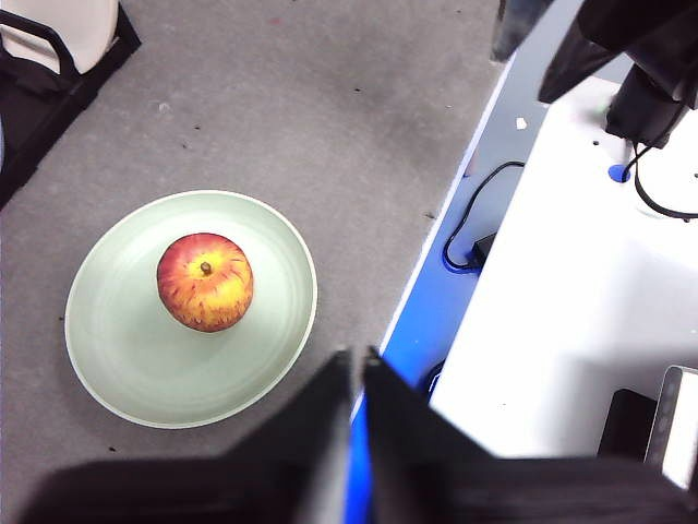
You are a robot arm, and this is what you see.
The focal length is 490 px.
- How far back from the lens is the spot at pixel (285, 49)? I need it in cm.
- Close to 52.6 cm.
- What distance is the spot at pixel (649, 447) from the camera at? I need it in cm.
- 32.5 cm from the camera.
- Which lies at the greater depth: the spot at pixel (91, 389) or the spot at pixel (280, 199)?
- I'd go with the spot at pixel (280, 199).
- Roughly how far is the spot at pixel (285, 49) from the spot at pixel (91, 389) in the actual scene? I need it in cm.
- Best guess: 37.6 cm.
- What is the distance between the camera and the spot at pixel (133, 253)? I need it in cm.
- The camera is 42.7 cm from the spot at pixel (133, 253).
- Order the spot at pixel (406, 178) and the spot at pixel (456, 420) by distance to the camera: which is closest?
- Going with the spot at pixel (456, 420).
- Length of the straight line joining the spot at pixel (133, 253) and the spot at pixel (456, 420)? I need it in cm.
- Best guess: 30.0 cm.
